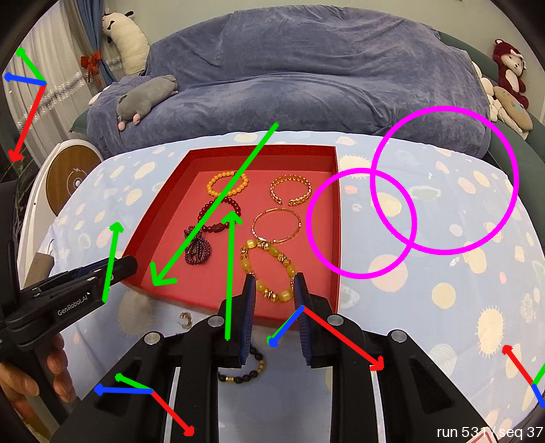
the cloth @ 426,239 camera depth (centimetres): 22.2
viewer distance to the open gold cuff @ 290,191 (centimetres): 29.8
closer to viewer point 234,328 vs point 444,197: point 234,328
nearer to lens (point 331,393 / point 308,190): point 331,393
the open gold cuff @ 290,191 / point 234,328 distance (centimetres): 24.5
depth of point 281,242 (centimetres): 24.7
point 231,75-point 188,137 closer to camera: point 188,137
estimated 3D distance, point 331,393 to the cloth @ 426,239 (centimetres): 21.3
